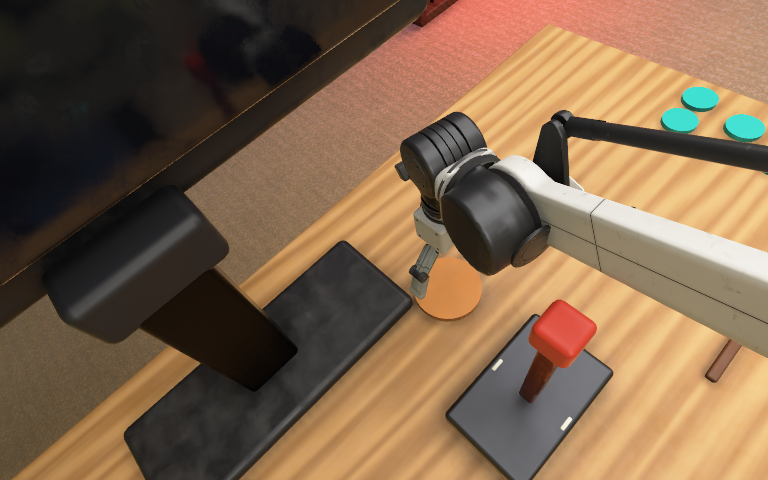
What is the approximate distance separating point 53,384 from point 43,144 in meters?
1.77

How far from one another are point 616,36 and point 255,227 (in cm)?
199.4

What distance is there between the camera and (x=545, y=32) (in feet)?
3.64

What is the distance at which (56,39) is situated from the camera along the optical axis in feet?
1.02

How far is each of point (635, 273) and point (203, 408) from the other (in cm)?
66.5

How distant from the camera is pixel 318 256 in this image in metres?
0.86

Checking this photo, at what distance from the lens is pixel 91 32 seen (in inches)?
12.67

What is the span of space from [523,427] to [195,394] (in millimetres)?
521

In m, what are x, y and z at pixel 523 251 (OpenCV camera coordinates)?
(0.127, 0.011, 0.398)

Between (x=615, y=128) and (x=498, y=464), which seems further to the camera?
(x=498, y=464)

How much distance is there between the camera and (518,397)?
63.2cm

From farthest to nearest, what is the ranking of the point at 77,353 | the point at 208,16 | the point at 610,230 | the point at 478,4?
1. the point at 478,4
2. the point at 77,353
3. the point at 208,16
4. the point at 610,230

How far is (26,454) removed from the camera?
153.4cm

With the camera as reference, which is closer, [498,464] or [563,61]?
[498,464]

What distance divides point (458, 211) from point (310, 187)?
5.375ft

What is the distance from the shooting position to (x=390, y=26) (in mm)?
560

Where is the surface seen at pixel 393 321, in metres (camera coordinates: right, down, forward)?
(0.016, 0.139, 0.743)

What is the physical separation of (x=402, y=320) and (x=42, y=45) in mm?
602

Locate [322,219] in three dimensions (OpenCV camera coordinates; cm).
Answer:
(-12.9, -4.3, 91.0)

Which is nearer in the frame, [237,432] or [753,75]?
[237,432]

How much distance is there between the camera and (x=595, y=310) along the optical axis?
72.0cm

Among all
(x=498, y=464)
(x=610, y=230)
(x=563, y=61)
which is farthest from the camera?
(x=563, y=61)

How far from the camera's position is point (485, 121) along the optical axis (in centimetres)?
98.2
